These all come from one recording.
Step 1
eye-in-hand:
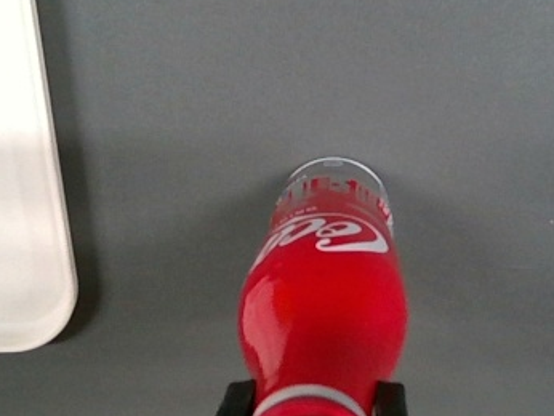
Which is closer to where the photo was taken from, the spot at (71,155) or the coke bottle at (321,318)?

The nearer one is the coke bottle at (321,318).

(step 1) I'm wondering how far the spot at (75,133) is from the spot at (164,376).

Looks like 12.3 centimetres.

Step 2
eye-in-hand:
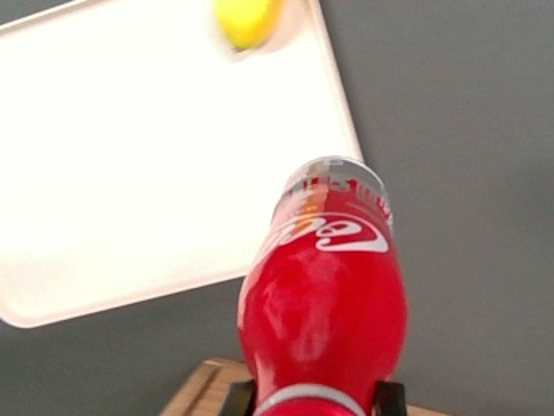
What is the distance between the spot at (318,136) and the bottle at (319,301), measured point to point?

Somewhere around 36.6 centimetres.

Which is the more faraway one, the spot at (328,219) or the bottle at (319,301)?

The spot at (328,219) lies farther out.

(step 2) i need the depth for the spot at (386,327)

Roughly 16.9 centimetres.

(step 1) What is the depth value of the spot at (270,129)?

Roughly 27.1 centimetres from the viewpoint.

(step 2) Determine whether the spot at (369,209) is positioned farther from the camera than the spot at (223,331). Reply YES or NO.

NO

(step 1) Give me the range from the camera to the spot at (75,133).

Estimated at 27.9 centimetres.

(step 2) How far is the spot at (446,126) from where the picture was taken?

Somewhere near 49.8 centimetres.

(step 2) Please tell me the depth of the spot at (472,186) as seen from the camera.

50.2 centimetres or so.

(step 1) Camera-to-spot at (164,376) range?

Approximately 30.9 centimetres.

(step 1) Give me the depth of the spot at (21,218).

About 29.1 centimetres.

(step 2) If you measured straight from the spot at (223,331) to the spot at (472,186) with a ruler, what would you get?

Around 26.0 centimetres, point to point.

